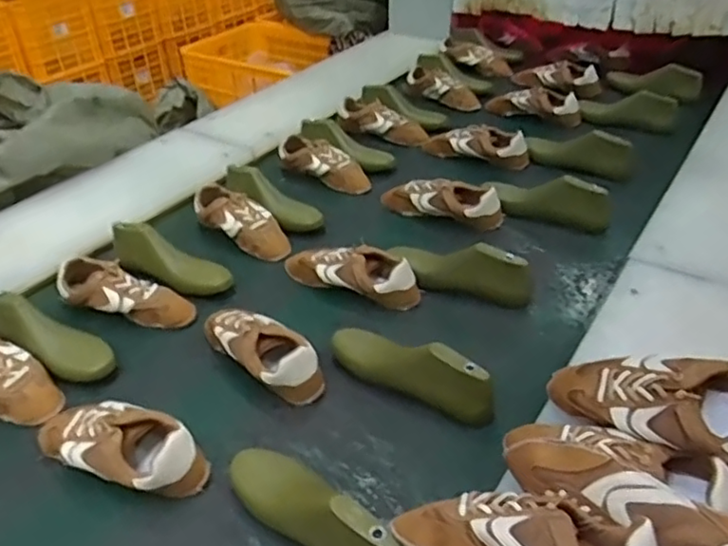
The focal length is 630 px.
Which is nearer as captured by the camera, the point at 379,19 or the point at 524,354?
the point at 524,354

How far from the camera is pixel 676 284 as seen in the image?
0.982 m

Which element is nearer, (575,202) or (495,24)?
(575,202)

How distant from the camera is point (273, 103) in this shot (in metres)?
1.625

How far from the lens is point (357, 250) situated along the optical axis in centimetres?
106.0

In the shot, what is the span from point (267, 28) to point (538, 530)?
2.213m

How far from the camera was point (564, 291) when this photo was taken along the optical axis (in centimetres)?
108.8

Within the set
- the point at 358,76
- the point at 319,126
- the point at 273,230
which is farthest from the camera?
the point at 358,76

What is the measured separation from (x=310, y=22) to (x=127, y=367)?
5.963 ft

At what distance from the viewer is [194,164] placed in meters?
1.426

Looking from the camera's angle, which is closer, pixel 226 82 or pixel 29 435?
pixel 29 435

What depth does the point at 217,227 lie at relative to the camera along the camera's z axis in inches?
47.24

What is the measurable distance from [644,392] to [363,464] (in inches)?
13.66

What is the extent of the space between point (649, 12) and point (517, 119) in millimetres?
452

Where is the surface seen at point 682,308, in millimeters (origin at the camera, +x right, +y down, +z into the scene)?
(494, 54, 986)

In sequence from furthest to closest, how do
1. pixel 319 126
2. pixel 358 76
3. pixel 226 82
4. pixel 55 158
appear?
pixel 226 82 → pixel 358 76 → pixel 319 126 → pixel 55 158

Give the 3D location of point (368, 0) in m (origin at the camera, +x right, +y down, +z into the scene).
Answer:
(0.016, -0.944, 2.192)

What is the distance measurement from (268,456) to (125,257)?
0.523 m

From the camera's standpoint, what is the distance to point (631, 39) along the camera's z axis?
189.2 centimetres

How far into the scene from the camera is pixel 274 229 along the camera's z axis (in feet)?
3.894

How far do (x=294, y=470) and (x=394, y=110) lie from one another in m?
1.128

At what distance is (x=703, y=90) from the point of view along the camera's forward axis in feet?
5.861

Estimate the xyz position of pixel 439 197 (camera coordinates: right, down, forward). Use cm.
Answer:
(14.6, -14.5, 122.4)
